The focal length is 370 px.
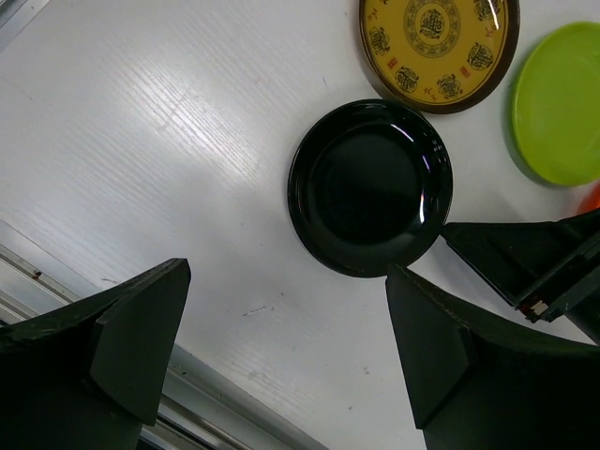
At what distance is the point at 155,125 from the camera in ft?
0.908

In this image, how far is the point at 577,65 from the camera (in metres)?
0.352

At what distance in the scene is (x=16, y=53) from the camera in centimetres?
25.0

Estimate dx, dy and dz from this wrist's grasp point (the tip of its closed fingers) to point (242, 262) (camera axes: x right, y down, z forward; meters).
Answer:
(-0.042, 0.012, 0.159)

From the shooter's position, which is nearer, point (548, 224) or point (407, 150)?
point (548, 224)

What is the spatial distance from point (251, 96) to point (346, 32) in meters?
0.095

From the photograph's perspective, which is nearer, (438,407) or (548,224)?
(438,407)

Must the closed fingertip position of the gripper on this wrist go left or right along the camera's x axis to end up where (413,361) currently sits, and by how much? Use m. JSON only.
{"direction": "right", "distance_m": 0.041}

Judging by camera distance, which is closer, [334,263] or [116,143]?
[116,143]

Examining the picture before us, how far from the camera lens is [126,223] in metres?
0.283

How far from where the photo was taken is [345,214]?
12.55 inches

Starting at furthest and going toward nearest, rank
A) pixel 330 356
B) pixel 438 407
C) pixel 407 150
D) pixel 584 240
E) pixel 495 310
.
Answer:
pixel 495 310 > pixel 330 356 > pixel 407 150 > pixel 584 240 > pixel 438 407

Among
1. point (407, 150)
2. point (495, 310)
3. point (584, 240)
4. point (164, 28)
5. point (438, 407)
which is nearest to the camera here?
point (438, 407)

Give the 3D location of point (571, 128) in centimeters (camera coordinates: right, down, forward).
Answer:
(27.1, -9.9, 36.4)

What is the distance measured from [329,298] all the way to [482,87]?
0.232 meters

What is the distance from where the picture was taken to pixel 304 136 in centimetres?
30.4

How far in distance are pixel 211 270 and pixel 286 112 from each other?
143 millimetres

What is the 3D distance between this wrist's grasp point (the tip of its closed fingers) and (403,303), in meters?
0.049

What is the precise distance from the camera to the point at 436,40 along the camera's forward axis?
0.316m

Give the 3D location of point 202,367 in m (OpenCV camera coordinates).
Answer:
(-0.084, 0.120, 0.315)

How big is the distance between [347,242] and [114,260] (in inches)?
7.45

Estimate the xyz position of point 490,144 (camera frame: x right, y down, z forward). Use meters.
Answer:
(0.181, -0.080, 0.348)

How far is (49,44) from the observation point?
253 millimetres

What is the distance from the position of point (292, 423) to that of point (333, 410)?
0.040 metres

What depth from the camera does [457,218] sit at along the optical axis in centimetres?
35.2

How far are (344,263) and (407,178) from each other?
0.095m

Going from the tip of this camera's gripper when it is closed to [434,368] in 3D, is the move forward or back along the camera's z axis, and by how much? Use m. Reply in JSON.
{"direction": "back", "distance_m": 0.054}
